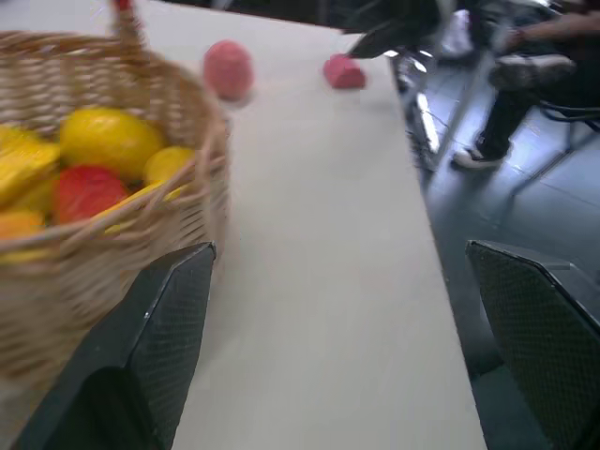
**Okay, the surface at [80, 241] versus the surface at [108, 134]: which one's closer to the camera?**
The surface at [80, 241], I think.

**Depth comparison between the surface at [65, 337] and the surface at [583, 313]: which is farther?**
The surface at [65, 337], it's more distant.

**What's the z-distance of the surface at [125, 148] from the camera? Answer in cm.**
Its depth is about 25.2 cm.

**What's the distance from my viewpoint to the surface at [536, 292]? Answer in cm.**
7.3 cm or so.

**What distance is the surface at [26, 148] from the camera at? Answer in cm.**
It's 22.8 cm away.

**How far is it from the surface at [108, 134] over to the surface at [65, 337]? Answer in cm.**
Estimated: 14.9 cm.

